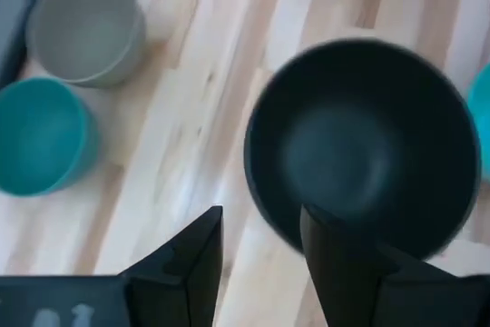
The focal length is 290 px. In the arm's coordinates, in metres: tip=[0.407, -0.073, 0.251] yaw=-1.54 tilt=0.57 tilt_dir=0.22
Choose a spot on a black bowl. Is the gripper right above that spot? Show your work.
Black bowl: pixel (362, 149)
Where the gripper would land: (268, 226)
Error right in the image ≈ 0.089 m
Error up in the image ≈ 0.067 m
Image right, in the arm's axes = (cos(yaw), sin(yaw)) = (cos(-1.54), sin(-1.54)) = (0.031, -1.000)
Image up, in the arm's axes = (-sin(yaw), cos(yaw)) = (1.000, 0.031)
Move = error right × image right + error up × image up = 0.089 × (0.031, -1.000) + 0.067 × (1.000, 0.031) = (0.070, -0.087) m
Target = tip + move = (0.407, -0.073) + (0.070, -0.087) = (0.477, -0.160) m
Distance to move = √(0.070² + (-0.087)²) = 0.112 m
Lined up (within 0.02 m)? 0.112 ≥ 0.02, so no
